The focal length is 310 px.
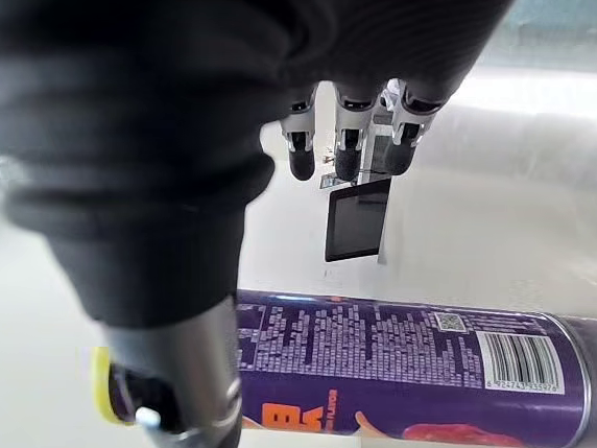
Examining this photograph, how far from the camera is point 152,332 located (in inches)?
2.43

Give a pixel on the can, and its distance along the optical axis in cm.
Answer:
(392, 371), 11.1 cm

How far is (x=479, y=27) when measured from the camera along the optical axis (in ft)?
0.211

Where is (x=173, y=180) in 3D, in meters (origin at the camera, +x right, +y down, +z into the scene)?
(-0.020, -0.007, 0.051)

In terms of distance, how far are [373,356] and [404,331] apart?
0.017 metres

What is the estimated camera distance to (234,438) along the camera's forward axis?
8.3 cm

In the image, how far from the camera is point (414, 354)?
0.114 metres

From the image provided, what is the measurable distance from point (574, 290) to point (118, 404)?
0.845 ft

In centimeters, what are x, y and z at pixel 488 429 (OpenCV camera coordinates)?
(6.6, 7.1, 10.5)

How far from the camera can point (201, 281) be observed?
6.2 cm

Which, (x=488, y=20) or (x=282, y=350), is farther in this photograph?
(x=282, y=350)

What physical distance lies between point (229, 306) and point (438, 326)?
9.0cm

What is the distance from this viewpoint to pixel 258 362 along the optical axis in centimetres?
11.0

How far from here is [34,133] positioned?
4.6cm

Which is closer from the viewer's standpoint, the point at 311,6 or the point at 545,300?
the point at 311,6

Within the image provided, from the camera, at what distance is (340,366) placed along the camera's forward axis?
0.111 m

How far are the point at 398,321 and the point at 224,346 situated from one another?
78 millimetres

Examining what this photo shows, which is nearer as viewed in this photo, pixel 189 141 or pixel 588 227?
pixel 189 141
